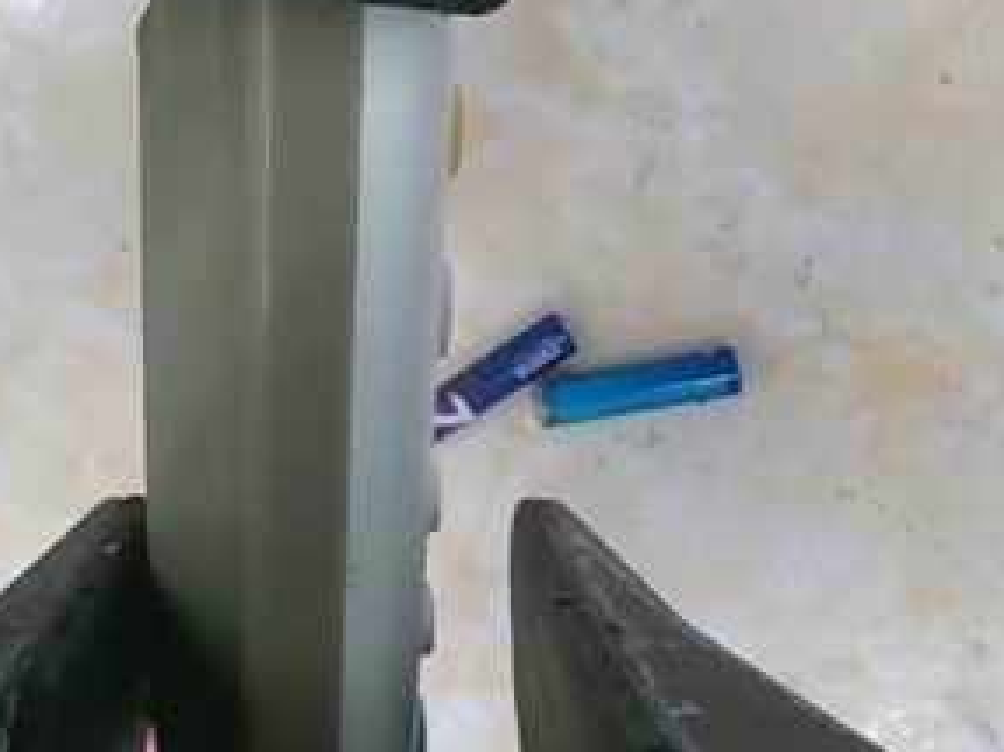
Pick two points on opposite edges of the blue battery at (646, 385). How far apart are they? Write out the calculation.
True size ≈ 4.2 cm
Opposite edges: (536, 406), (739, 368)
Apparent size = √((739 - 536)² + (406 - 368)²) = 207 px
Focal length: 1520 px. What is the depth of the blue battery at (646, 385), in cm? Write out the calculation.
Depth = focal length · true size / apparent size = 1520 · 4.2 / 207 = 30.8 cm
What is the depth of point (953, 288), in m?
0.31
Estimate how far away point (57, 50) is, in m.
0.34
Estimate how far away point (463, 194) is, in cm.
32.7
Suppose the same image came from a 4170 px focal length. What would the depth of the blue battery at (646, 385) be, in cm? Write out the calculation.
Depth = focal length · true size / apparent size = 4170 · 4.2 / 207 = 84.6 cm
